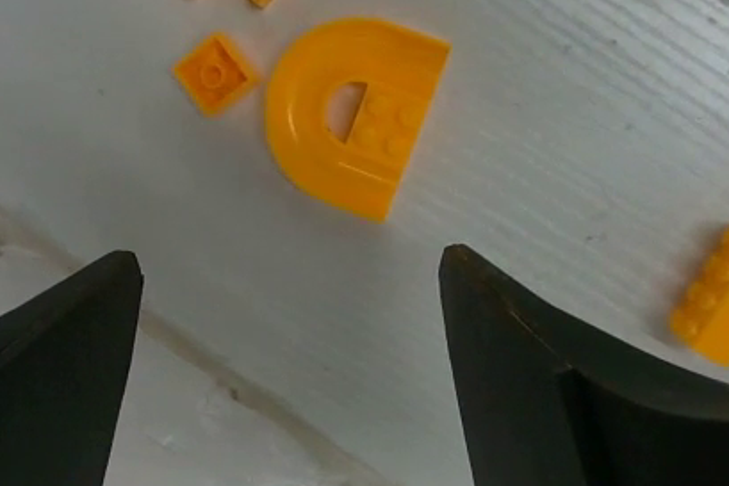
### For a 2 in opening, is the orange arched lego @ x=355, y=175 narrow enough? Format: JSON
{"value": true}

